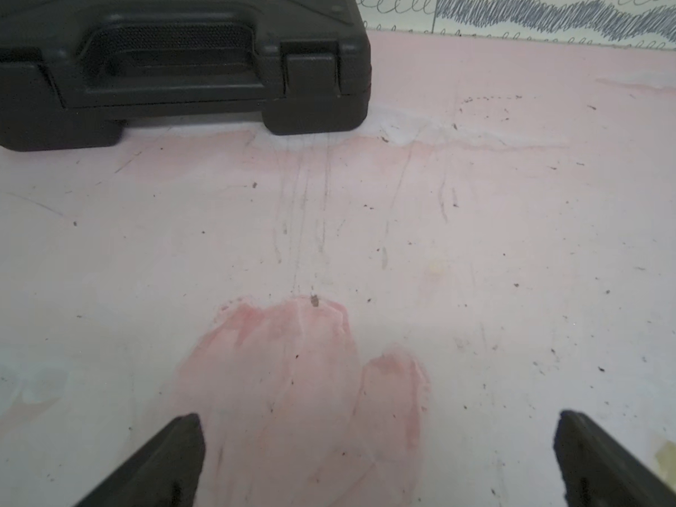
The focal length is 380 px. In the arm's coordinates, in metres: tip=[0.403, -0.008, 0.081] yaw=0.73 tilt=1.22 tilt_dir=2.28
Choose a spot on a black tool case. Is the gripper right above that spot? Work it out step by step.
Black tool case: at (123, 24)
Going straight down, the gripper lands at: (371, 490)
Offset right in the picture ≈ -0.154 m
Offset up in the picture ≈ 0.207 m
Picture right, in the arm's axes = (cos(yaw), sin(yaw)) = (cos(0.73), sin(0.73)) = (0.745, 0.667)
Picture up, in the arm's axes = (-sin(yaw), cos(yaw)) = (-0.667, 0.745)
Move = offset right * picture right + offset up * picture up = -0.154 * (0.745, 0.667) + 0.207 * (-0.667, 0.745) = (-0.253, 0.051) m
New position = tip + move = (0.403, -0.008) + (-0.253, 0.051) = (0.150, 0.043) m
Distance to move = sqrt((-0.253)^2 + 0.051^2) = 0.258 m
Lined up (within 0.02 m)? 0.258 >= 0.02, so no
